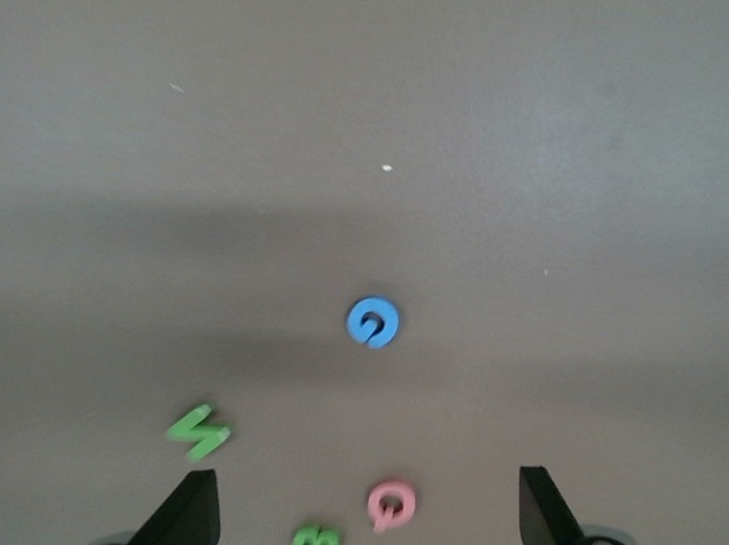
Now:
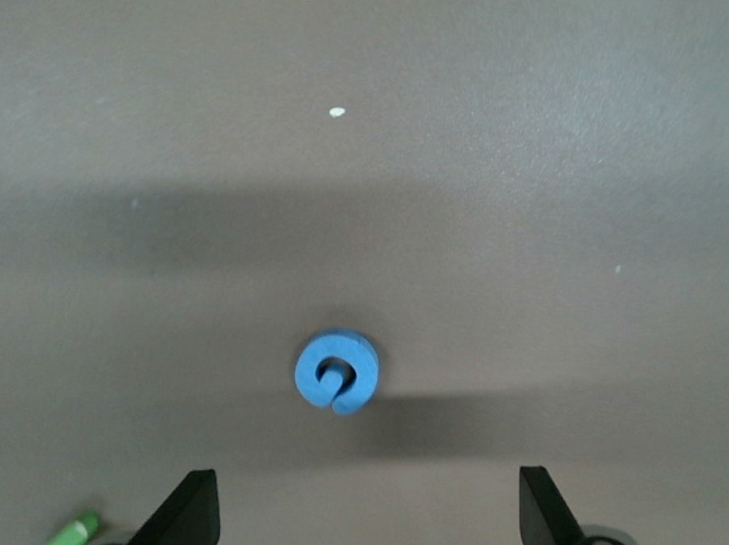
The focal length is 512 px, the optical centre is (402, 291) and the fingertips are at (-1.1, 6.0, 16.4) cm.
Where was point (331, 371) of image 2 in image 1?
[370, 320]
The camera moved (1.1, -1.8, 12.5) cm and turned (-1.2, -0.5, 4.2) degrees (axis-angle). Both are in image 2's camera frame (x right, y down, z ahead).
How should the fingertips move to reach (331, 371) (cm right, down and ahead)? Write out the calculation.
Same point in image 1: (370, 320)
Lens distortion: small
With the camera's turn undone = (370, 320) rotated by (1.2, 0.5, -4.2) degrees = (376, 311)
Shift in y = 311 − 371 = -60 px
Pixels from centre = 311 − 291 = 20 px
Depth = (focal length × move down − pixels from centre × move ahead) / shift = (512 × (-1.8) − 20 × 12.5) / (-60) = (-921.6 − 250) / (-60) = -1171.6 / (-60) = 19.5 cm
Right of the camera = (x − centre x) × depth / focal length = (331 − 402) × 19.5 / 512 = -2.7 cm
Down from the camera = (y − centre y) × depth / focal length = (371 − 291) × 19.5 / 512 = 3.0 cm
Offset = (right, down, depth) − fingertips = (-2.7, 3.0, 19.5) − (-1.1, 6.0, 16.4) = (-1.6, -3.0, 3.1) cm
Is that point where the fingertips would close? no
